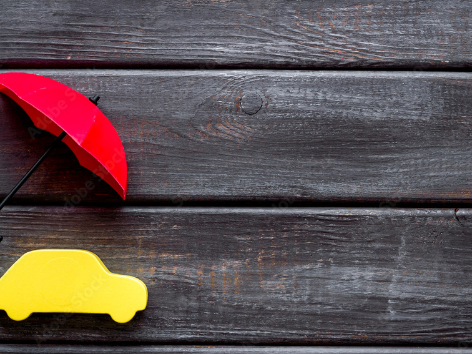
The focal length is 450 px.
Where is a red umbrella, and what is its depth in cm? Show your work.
Location: (67, 127)
Endpoints: (8, 72), (125, 195)
Size in pixels = sqrt((125 - 8)^2 + (195 - 72)^2) = 170 px
Physical size: about 9.7 cm
Depth = focal length * physical size / size in pixels = 450 * 9.7 / 170 = 25.7 cm
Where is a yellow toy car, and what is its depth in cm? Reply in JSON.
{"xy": [67, 286], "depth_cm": 27.5}
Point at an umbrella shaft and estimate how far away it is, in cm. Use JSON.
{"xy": [13, 193], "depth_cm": 27.1}
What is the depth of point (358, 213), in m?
0.290
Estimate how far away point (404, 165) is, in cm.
28.9
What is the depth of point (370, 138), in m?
0.291
